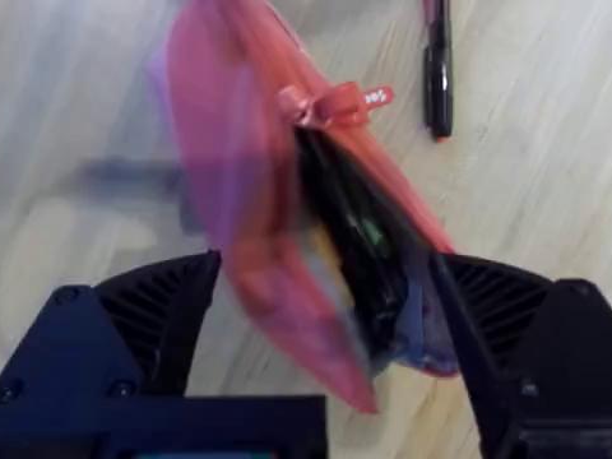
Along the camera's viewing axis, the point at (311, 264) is 225 millimeters out.
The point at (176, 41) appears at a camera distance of 217 millimeters.
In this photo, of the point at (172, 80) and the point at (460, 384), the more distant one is the point at (460, 384).
